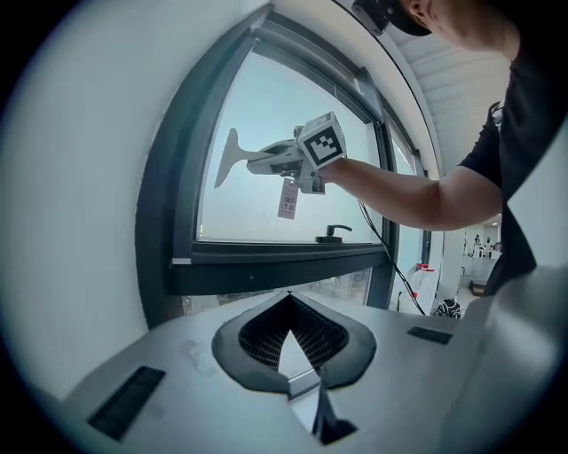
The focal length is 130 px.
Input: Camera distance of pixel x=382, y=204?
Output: 10.2 in
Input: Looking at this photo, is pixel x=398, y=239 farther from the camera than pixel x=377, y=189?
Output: yes
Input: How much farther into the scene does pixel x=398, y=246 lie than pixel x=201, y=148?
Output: 16.2 in
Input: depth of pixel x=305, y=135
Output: 7.2 in
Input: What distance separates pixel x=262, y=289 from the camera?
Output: 11.6 in
